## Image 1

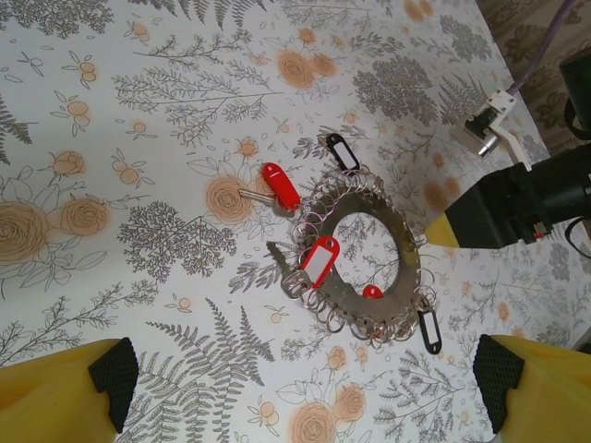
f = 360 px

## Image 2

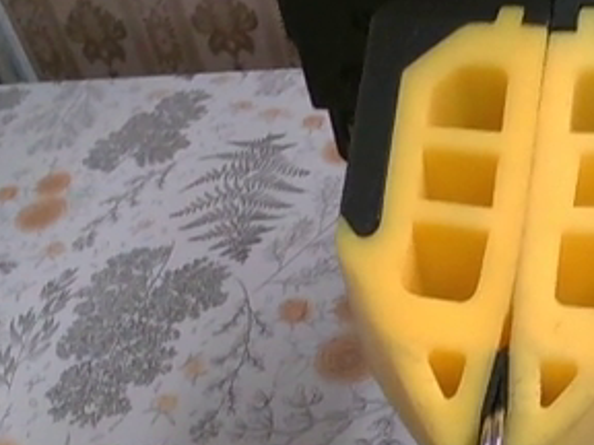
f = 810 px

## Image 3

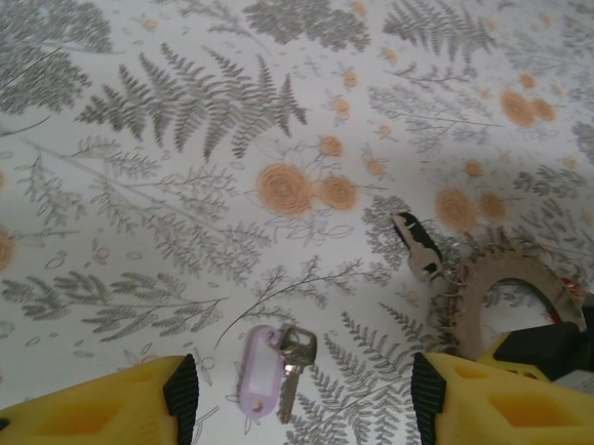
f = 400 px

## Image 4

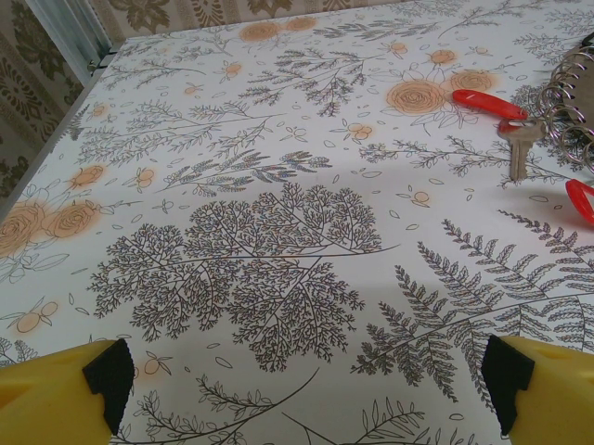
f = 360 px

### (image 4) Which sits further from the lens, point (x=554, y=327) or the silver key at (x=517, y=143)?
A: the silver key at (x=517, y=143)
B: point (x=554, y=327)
A

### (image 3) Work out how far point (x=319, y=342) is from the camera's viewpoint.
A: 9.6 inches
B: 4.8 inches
A

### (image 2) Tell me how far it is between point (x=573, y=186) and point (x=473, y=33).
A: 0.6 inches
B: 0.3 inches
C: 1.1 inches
C

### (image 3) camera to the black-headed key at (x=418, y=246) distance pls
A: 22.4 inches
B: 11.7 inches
B

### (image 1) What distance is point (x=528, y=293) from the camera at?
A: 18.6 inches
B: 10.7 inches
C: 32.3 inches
A

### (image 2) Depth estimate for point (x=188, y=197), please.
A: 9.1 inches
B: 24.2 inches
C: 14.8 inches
B

